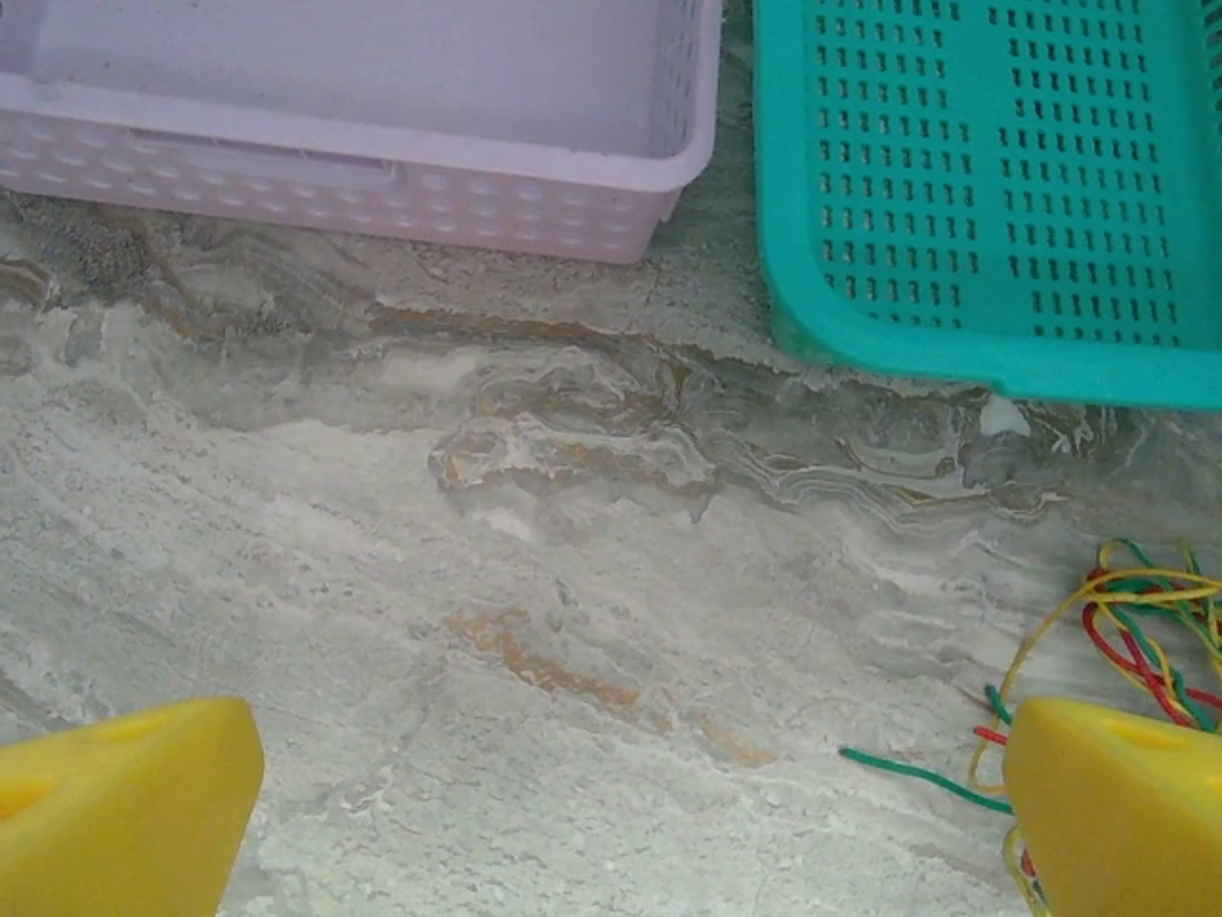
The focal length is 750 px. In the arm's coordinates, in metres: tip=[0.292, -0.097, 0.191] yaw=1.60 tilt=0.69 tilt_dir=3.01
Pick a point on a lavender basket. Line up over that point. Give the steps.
Lavender basket: pixel (382, 182)
Going straight down, the gripper lands at: (569, 674)
Gap right in the picture ≈ -0.062 m
Gap up in the picture ≈ 0.150 m
Picture right, in the arm's axes = (cos(yaw), sin(yaw)) = (cos(1.60), sin(1.60)) = (-0.029, 1.000)
Picture up, in the arm's axes = (-sin(yaw), cos(yaw)) = (-1.000, -0.029)
Move = gap right × picture right + gap up × picture up = -0.062 × (-0.029, 1.000) + 0.150 × (-1.000, -0.029) = (-0.148, -0.066) m
New position = tip + move = (0.292, -0.097) + (-0.148, -0.066) = (0.144, -0.163) m
Length of the move = √((-0.148)² + (-0.066)²) = 0.162 m
Lined up to begin with (within 0.02 m)? 0.162 ≥ 0.02, so no
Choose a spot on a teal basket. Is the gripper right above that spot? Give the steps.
Teal basket: pixel (993, 191)
Going straight down, the gripper lands at: (569, 674)
Gap right in the picture ≈ 0.178 m
Gap up in the picture ≈ 0.196 m
Picture right, in the arm's axes = (cos(yaw), sin(yaw)) = (cos(1.60), sin(1.60)) = (-0.029, 1.000)
Picture up, in the arm's axes = (-sin(yaw), cos(yaw)) = (-1.000, -0.029)
Move = gap right × picture right + gap up × picture up = 0.178 × (-0.029, 1.000) + 0.196 × (-1.000, -0.029) = (-0.201, 0.172) m
New position = tip + move = (0.292, -0.097) + (-0.201, 0.172) = (0.091, 0.075) m
Length of the move = √((-0.201)² + 0.172²) = 0.265 m
Lined up (within 0.02 m)? 0.265 ≥ 0.02, so no
